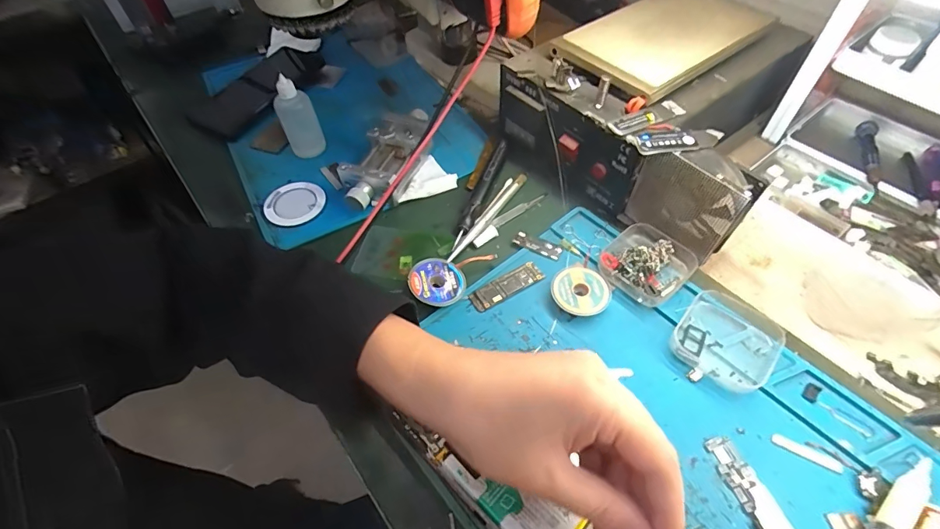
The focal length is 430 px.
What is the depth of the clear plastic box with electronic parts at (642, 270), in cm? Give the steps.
Edges: (612, 241), (682, 286)
Actual size ~ 6.8 cm
Size in pixels = sqrt((682 - 612)**2 + (286 - 241)**2) = 83 px
Distance from the camera = focal length * actual size / size in pixels = 430 * 6.8 / 83 = 35.2 cm
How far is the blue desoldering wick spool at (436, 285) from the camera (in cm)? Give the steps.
Edges: (407, 282), (466, 282)
Actual size ~ 4.8 cm
Size in pixels = 466 - 407 = 59 px
Distance from the camera = focal length * actual size / size in pixels = 430 * 4.8 / 59 = 35.0 cm
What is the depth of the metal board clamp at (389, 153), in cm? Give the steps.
Edges: (424, 112), (346, 199)
Actual size ~ 11.9 cm
Size in pixels = sqrt((424 - 346)**2 + (199 - 112)**2) = 117 px
Distance from the camera = focal length * actual size / size in pixels = 430 * 11.9 / 117 = 43.7 cm
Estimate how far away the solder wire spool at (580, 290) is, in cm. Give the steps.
Edges: (549, 290), (611, 290)
Actual size ~ 4.9 cm
Size in pixels = 611 - 549 = 62 px
Distance from the camera = focal length * actual size / size in pixels = 430 * 4.9 / 62 = 34.0 cm
